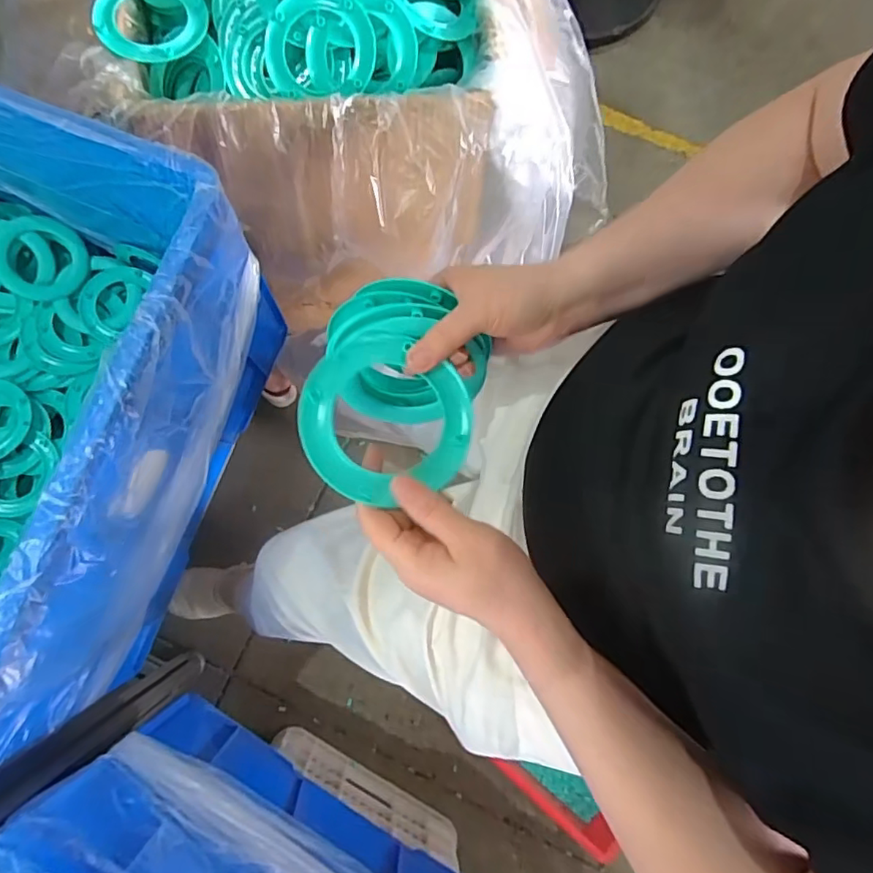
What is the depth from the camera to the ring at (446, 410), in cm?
35.6
